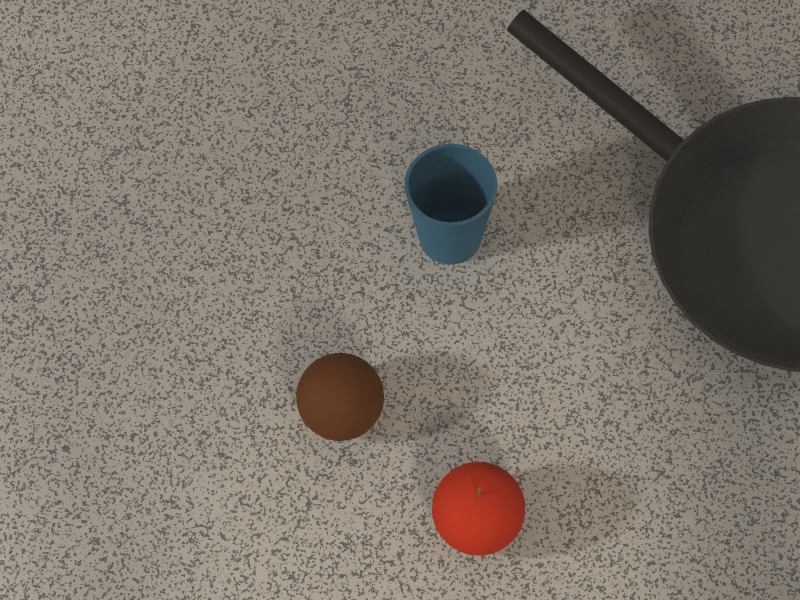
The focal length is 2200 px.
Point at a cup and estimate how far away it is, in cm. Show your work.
Position in the image: (450, 198)
Endpoints: (405, 189), (488, 215)
Apparent size = √((488 - 405)² + (215 - 189)²) = 87 px
Real size ≈ 7.0 cm
Depth = focal length · real size / apparent size = 2200 · 7.0 / 87 = 177.0 cm
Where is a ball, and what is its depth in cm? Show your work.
Position in the image: (340, 396)
Endpoints: (296, 397), (383, 397)
Apparent size = 383 - 296 = 87 px
Real size ≈ 6.5 cm
Depth = focal length · real size / apparent size = 2200 · 6.5 / 87 = 164.4 cm
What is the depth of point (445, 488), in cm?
160.9
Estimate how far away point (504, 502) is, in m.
1.598
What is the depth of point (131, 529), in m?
1.657
